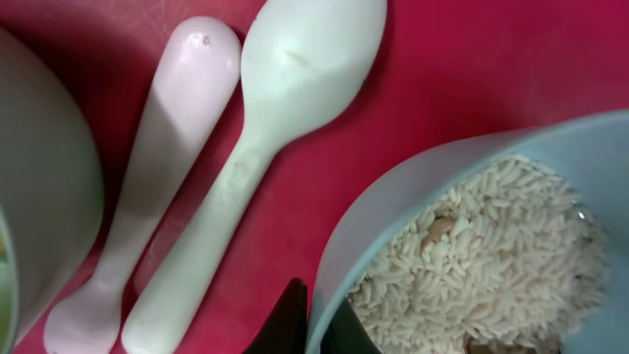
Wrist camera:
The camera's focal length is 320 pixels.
Q: how far away is pixel 469,335 from the camera in this shot
Answer in centimeters.
A: 11.3 cm.
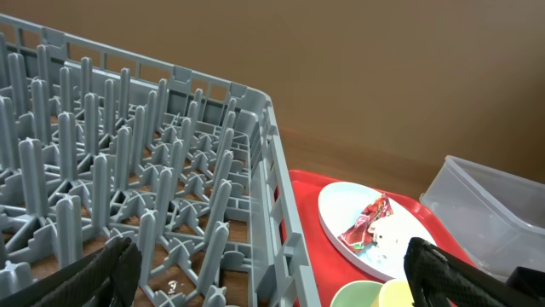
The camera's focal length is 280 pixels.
Q: how far away is pixel 159,120 from the camera in this shot
Answer in centimeters.
A: 43.4 cm.
